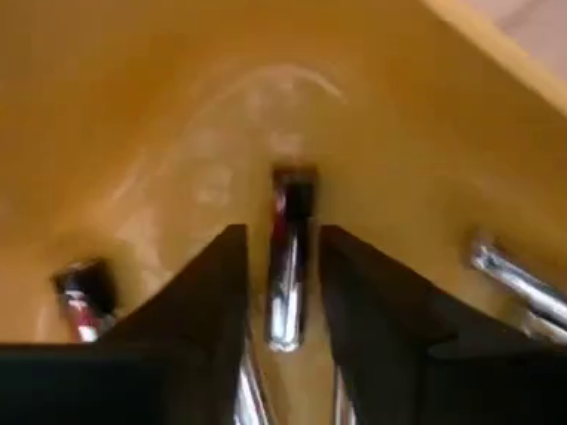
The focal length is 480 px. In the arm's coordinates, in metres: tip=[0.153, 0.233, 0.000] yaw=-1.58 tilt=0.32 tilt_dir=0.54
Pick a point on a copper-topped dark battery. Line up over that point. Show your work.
Copper-topped dark battery: at (293, 179)
Spot straight below the gripper: (293, 246)
Offset right in the image ≈ 0.000 m
Offset up in the image ≈ 0.015 m
Image right, in the arm's axes = (cos(yaw), sin(yaw)) = (cos(-1.58), sin(-1.58)) = (-0.009, -1.000)
Image up, in the arm's axes = (-sin(yaw), cos(yaw)) = (1.000, -0.009)
Move = offset right · image right + offset up · image up = 0.000 · (-0.009, -1.000) + 0.015 · (1.000, -0.009) = (0.015, 0.000) m
Target = tip + move = (0.153, 0.233) + (0.015, 0.000) = (0.168, 0.233) m
Length of the move = √(0.015² + 0.000²) = 0.015 m
Lined up before moving (within 0.02 m)? 0.015 < 0.02, so yes
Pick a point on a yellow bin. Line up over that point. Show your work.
Yellow bin: at (207, 33)
Spot straight below the gripper: (293, 246)
Offset right in the image ≈ -0.019 m
Offset up in the image ≈ 0.048 m
Image right, in the arm's axes = (cos(yaw), sin(yaw)) = (cos(-1.58), sin(-1.58)) = (-0.009, -1.000)
Image up, in the arm's axes = (-sin(yaw), cos(yaw)) = (1.000, -0.009)
Move = offset right · image right + offset up · image up = -0.019 · (-0.009, -1.000) + 0.048 · (1.000, -0.009) = (0.048, 0.019) m
Target = tip + move = (0.153, 0.233) + (0.048, 0.019) = (0.201, 0.252) m
Length of the move = √(0.048² + 0.019²) = 0.052 m
Lined up before moving (within 0.02 m)? 0.052 ≥ 0.02, so no
